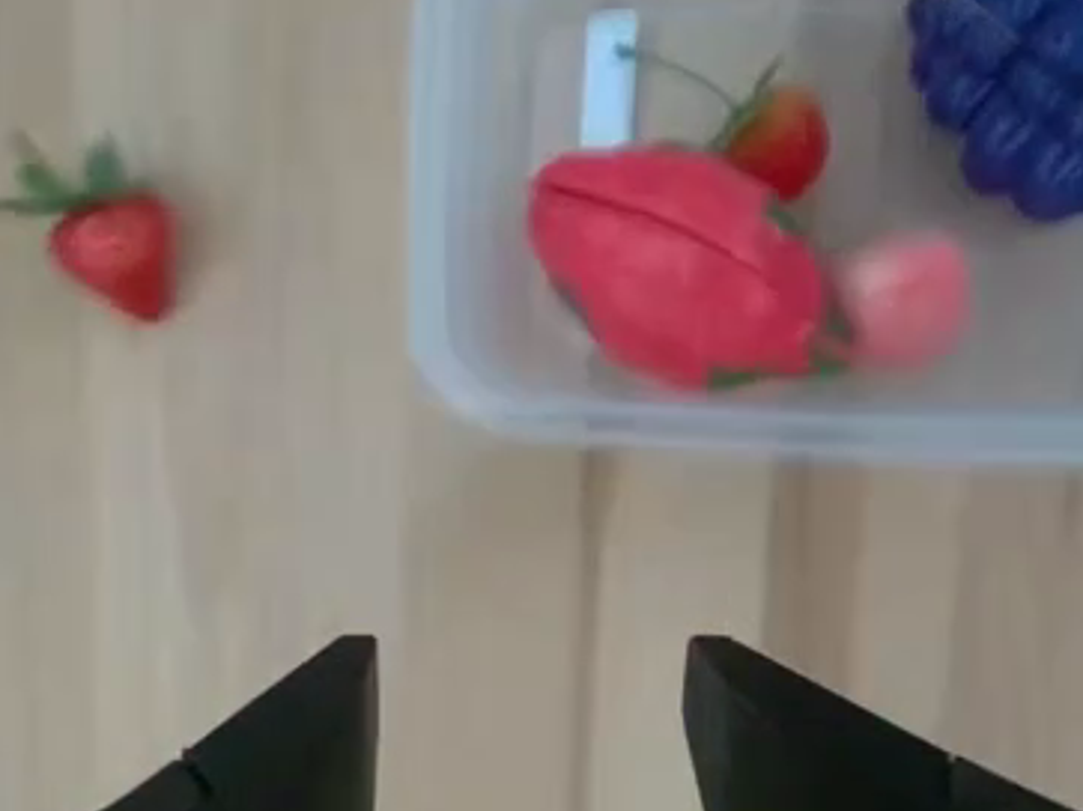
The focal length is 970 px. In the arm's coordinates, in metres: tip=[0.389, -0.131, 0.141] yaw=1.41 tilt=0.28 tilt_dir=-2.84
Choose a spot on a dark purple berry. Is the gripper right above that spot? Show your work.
Dark purple berry: at (1075, 81)
Going straight down, the gripper lands at: (565, 539)
Offset right in the image: about 0.095 m
Offset up in the image: about 0.093 m
Image right, in the arm's axes = (cos(yaw), sin(yaw)) = (cos(1.41), sin(1.41)) = (0.160, 0.987)
Image up, in the arm's axes = (-sin(yaw), cos(yaw)) = (-0.987, 0.160)
Move = offset right * image right + offset up * image up = 0.095 * (0.160, 0.987) + 0.093 * (-0.987, 0.160) = (-0.077, 0.109) m
Target = tip + move = (0.389, -0.131) + (-0.077, 0.109) = (0.312, -0.022) m
Distance to move = sqrt((-0.077)^2 + 0.109^2) = 0.133 m
Lined up (within 0.02 m)? 0.133 >= 0.02, so no
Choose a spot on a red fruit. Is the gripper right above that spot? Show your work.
Red fruit: at (675, 260)
Going straight down, the gripper lands at: (565, 539)
Offset right in the image: about 0.023 m
Offset up in the image: about 0.063 m
Image right, in the arm's axes = (cos(yaw), sin(yaw)) = (cos(1.41), sin(1.41)) = (0.160, 0.987)
Image up, in the arm's axes = (-sin(yaw), cos(yaw)) = (-0.987, 0.160)
Move = offset right * image right + offset up * image up = 0.023 * (0.160, 0.987) + 0.063 * (-0.987, 0.160) = (-0.059, 0.033) m
Target = tip + move = (0.389, -0.131) + (-0.059, 0.033) = (0.330, -0.098) m
Distance to move = sqrt((-0.059)^2 + 0.033^2) = 0.068 m
Lined up (within 0.02 m)? 0.068 >= 0.02, so no
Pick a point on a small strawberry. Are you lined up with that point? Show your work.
Small strawberry: at (777, 138)
Going straight down, the gripper lands at: (565, 539)
Offset right in the image: about 0.046 m
Offset up in the image: about 0.092 m
Image right, in the arm's axes = (cos(yaw), sin(yaw)) = (cos(1.41), sin(1.41)) = (0.160, 0.987)
Image up, in the arm's axes = (-sin(yaw), cos(yaw)) = (-0.987, 0.160)
Move = offset right * image right + offset up * image up = 0.046 * (0.160, 0.987) + 0.092 * (-0.987, 0.160) = (-0.083, 0.060) m
Target = tip + move = (0.389, -0.131) + (-0.083, 0.060) = (0.306, -0.071) m
Distance to move = sqrt((-0.083)^2 + 0.060^2) = 0.102 m
Lined up (within 0.02 m)? 0.102 >= 0.02, so no
